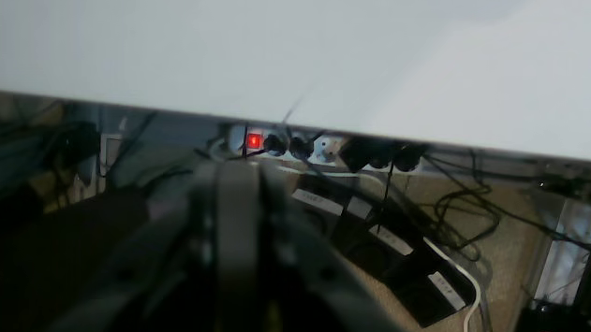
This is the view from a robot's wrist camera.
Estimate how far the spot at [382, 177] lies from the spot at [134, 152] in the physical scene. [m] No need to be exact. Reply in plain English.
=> That's roughly 0.41 m.
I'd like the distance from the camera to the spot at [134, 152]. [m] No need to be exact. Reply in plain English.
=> The camera is 0.85 m from the spot at [134, 152].
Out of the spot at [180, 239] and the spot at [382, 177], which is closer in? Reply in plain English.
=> The spot at [180, 239] is in front.
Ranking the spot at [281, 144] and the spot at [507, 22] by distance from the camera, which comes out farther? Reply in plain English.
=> My answer is the spot at [281, 144].
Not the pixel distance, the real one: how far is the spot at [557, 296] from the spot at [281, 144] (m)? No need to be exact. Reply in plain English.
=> About 0.47 m.
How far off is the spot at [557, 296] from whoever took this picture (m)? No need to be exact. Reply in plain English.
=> It's about 0.79 m away.
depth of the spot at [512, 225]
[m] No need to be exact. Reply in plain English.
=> 0.84 m or so.
